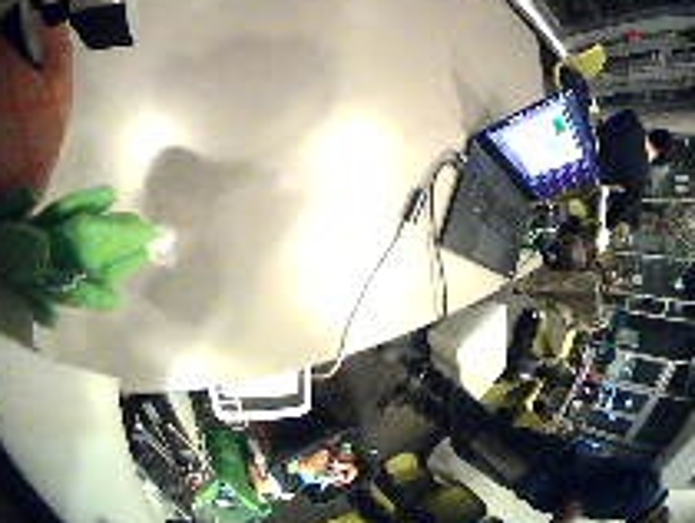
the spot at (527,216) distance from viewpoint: 60.9 centimeters
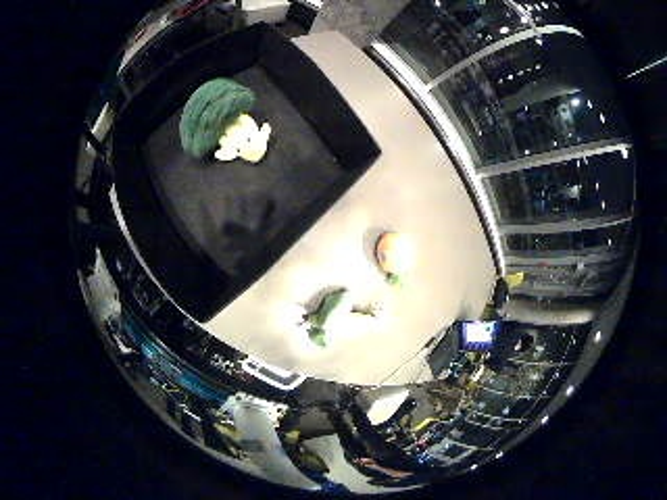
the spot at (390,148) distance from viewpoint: 46.3 centimeters
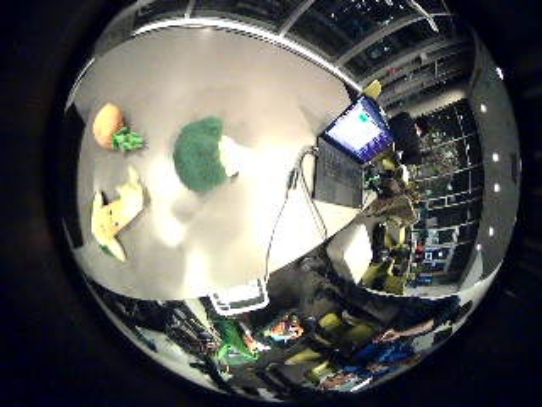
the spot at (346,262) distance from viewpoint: 97.6 centimeters
